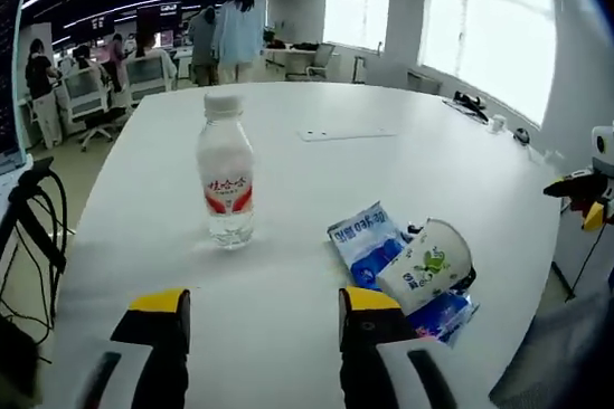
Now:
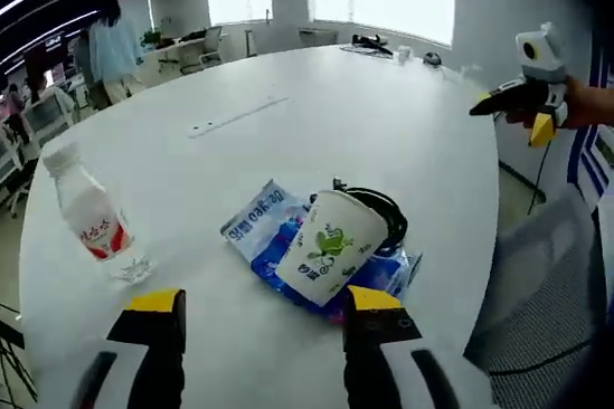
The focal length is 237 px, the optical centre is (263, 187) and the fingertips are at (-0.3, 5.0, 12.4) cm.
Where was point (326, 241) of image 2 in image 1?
[431, 259]
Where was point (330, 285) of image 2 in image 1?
[420, 299]
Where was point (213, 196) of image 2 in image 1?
[321, 198]
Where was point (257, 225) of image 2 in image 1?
[360, 235]
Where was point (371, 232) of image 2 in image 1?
[463, 265]
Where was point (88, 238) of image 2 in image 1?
[217, 188]
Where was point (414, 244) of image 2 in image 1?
[475, 295]
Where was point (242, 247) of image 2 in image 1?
[343, 250]
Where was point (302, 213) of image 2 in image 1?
[399, 238]
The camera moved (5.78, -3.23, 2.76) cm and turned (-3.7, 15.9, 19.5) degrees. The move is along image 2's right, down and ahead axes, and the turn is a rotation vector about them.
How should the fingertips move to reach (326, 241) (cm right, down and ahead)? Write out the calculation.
Match in image 1: (431, 259)
Lens distortion: large, but it has little effect on this depth
With the camera's turn undone = (431, 259) rotated by (3.7, -15.9, -19.5) degrees = (356, 193)
Disparity in y = 193 − 241 = -48 px
Pixels from centre = 193 − 187 = 6 px
Depth = (focal length × move down − pixels from centre × move ahead) / disparity = (237 × (-3.23) − 6 × 2.76) / (-48) = (-765.51 − 16.56) / (-48) = -782.07 / (-48) = 16.3 cm
Right of the camera ≈ 4.5 cm
Down from the camera ≈ 3.9 cm
From the fingertips = (right, down, depth) − fingertips = (4.5, 3.9, 16.3) − (-0.3, 5.0, 12.4) = (4.8, -1.1, 3.9) cm
Is that point where the fingertips would close? no
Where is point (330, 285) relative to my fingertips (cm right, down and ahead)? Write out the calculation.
Match in image 1: (420, 299)
Lens distortion: large, but it has little effect on this depth
With the camera's turn undone = (420, 299) rotated by (3.7, -15.9, -19.5) degrees = (358, 228)
Disparity in y = 228 − 285 = -57 px
Pixels from centre = 228 − 187 = 41 px
Depth = (focal length × move down − pixels from centre × move ahead) / disparity = (237 × (-3.23) − 41 × 2.76) / (-57) = (-765.51 − 113.16) / (-57) = -878.67 / (-57) = 15.4 cm
Right of the camera ≈ 4.8 cm
Down from the camera ≈ 7.0 cm
From the fingertips = (right, down, depth) − fingertips = (4.8, 7.0, 15.4) − (-0.3, 5.0, 12.4) = (5.1, 2.0, 3.0) cm
Is that point where the fingertips would close? no
